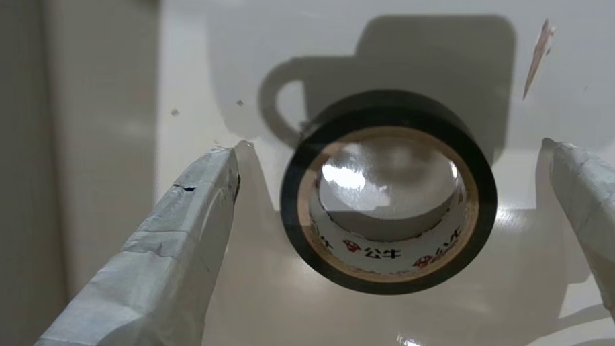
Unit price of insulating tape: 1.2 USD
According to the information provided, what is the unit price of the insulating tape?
The unit price of the insulating tape is 1.2 USD.

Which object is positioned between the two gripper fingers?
A black roll of tape

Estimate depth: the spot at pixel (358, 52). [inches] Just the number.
5.1

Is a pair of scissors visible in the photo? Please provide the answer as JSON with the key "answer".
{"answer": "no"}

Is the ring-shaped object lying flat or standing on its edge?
The ring-shaped object is lying flat on the surface.

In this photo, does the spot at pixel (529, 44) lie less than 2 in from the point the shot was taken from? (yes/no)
No

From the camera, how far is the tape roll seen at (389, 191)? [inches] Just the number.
5.7

